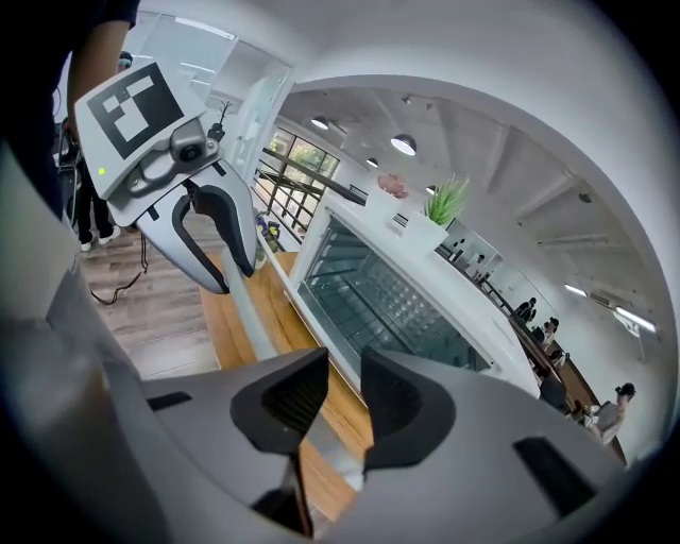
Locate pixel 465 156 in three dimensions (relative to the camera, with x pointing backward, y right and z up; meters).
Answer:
(-2.767, 2.845, 2.688)

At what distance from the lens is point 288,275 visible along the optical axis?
1.505 feet

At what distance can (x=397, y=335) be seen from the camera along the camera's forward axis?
430 millimetres

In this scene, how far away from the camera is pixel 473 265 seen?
4.76m

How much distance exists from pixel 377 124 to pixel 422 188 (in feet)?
7.52

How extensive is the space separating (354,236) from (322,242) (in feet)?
0.27

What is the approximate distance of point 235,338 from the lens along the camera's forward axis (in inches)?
9.87

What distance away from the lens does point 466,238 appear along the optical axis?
4.80m

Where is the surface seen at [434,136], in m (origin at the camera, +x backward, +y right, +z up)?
(-2.800, 2.069, 3.126)

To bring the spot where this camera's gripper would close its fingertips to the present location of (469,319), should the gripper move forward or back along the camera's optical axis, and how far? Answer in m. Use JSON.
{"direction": "forward", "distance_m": 0.036}

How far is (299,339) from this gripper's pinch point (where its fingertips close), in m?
0.25

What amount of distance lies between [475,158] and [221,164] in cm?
468.9

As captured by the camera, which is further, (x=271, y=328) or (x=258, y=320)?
(x=271, y=328)

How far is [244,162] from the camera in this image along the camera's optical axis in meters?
2.09

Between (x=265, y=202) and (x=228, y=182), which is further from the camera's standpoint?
(x=265, y=202)

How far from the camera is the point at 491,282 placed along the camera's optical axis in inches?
161.69

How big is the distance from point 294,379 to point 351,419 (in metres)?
0.28

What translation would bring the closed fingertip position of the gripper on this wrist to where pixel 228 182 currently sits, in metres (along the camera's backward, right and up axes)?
(-0.009, -0.098, 0.133)

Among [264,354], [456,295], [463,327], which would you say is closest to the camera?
[264,354]

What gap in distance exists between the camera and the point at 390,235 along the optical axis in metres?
0.22

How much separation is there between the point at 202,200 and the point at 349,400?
37.7 centimetres

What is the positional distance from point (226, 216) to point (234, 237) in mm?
24

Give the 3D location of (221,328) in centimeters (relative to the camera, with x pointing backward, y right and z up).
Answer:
(-24.8, -23.1, -10.9)

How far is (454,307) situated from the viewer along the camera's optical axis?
0.15m

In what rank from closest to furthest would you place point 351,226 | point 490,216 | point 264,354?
point 264,354, point 351,226, point 490,216

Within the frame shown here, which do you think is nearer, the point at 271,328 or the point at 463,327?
the point at 463,327

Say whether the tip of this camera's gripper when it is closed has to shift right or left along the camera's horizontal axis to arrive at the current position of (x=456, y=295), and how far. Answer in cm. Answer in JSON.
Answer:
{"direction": "right", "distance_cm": 13.8}
